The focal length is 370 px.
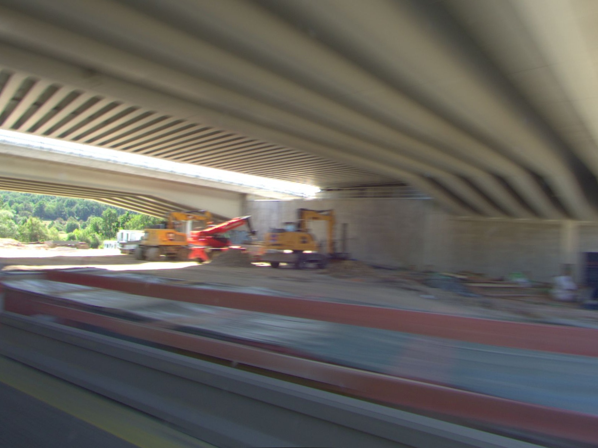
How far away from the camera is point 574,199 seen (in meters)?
20.1

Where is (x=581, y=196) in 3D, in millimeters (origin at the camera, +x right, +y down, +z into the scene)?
(16746, -1542, 22245)

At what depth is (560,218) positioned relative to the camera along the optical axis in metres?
24.5

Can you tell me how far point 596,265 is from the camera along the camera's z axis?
59.7 ft

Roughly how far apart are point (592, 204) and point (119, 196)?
3787 cm

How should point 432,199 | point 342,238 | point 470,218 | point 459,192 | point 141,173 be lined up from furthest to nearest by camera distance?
point 342,238 > point 141,173 > point 470,218 > point 432,199 > point 459,192

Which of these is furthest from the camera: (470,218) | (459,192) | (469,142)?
(470,218)

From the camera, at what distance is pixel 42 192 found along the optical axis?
3383 cm

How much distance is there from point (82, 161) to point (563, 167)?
29904mm

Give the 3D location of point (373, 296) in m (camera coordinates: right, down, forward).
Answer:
(2.68, 2.52, 13.26)

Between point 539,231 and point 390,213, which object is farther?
point 390,213

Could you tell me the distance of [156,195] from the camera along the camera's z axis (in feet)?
106

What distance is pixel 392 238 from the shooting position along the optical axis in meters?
30.1

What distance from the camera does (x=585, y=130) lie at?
1010 cm

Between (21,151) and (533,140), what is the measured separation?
94.9ft

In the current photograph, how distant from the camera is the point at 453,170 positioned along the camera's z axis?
17.2 m

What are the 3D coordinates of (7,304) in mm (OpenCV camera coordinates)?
(-6550, 1733, 8049)

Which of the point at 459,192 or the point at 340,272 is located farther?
the point at 459,192

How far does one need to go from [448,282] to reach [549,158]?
24.7 feet

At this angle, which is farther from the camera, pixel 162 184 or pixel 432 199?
pixel 162 184

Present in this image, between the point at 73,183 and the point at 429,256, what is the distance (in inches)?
1085

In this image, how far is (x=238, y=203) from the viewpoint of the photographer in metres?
38.5

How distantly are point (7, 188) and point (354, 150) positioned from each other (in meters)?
33.2
